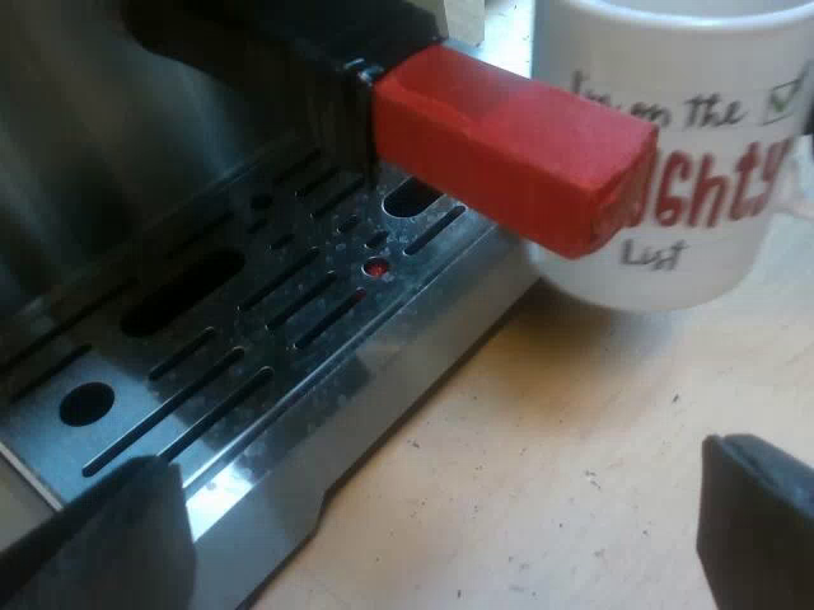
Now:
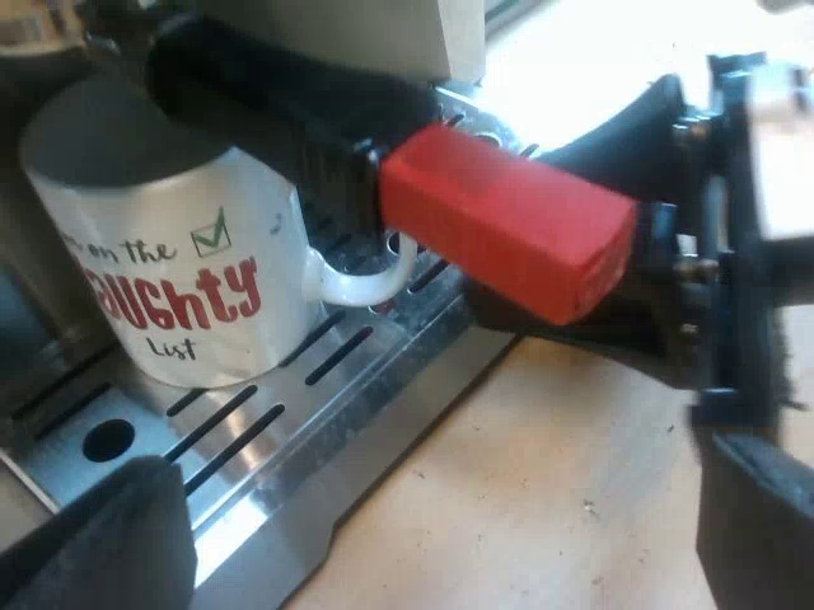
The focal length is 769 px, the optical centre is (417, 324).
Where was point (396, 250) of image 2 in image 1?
[391, 212]
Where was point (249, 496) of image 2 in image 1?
[235, 462]
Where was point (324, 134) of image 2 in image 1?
[311, 52]
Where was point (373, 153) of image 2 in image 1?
[364, 72]
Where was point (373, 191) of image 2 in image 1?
[365, 116]
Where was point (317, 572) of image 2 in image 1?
[307, 543]
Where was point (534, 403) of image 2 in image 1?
[534, 372]
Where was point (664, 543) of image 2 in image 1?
[667, 515]
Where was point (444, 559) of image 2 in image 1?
[439, 531]
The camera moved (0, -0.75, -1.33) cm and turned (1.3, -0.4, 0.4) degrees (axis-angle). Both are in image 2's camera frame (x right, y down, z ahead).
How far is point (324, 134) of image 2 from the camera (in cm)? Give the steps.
Match in image 1: (311, 52)
Lens distortion: small
Corrected for the turn = (311, 52) rotated by (-1.3, 0.4, -0.4) degrees = (315, 72)
Disparity in y = 72 - 134 = -62 px
Pixels from centre = 72 - 324 = -252 px
Depth = (focal length · move down - pixels from centre · move ahead) / disparity = (769 · (-0.75) - (-252) · (-1.33)) / (-62) = (-576.75 - 335.16) / (-62) = -911.91 / (-62) = 14.7 cm
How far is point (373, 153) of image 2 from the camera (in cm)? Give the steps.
Match in image 1: (364, 72)
Lens distortion: small
Corrected for the turn = (364, 72) rotated by (-1.3, 0.4, -0.4) degrees = (368, 92)
Disparity in y = 92 - 153 = -61 px
Pixels from centre = 92 - 324 = -232 px
Depth = (focal length · move down - pixels from centre · move ahead) / disparity = (769 · (-0.75) - (-232) · (-1.33)) / (-61) = (-576.75 - 308.56) / (-61) = -885.31 / (-61) = 14.5 cm
